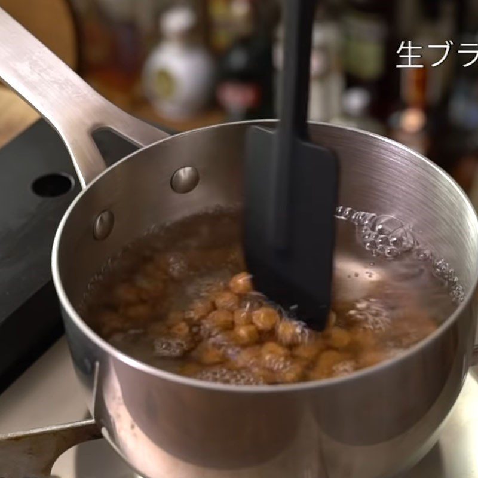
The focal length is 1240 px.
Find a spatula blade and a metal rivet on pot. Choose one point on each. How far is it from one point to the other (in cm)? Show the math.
Spatula blade: at (307, 225), depth ≈ 46.1 cm
Metal rivet on pot: at (103, 225), depth ≈ 50.5 cm
Offset in the image plane ≈ 8.1 cm
Depth offset = 50.5 - 46.1 = 4.4 cm
Straight-line distance = sqrt(offset in the image plane^2 + depth offset^2) = sqrt(8.1^2 + 4.4^2) = 9.2 cm
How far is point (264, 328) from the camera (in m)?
0.469
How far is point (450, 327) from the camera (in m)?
0.405
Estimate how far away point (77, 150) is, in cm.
50.1
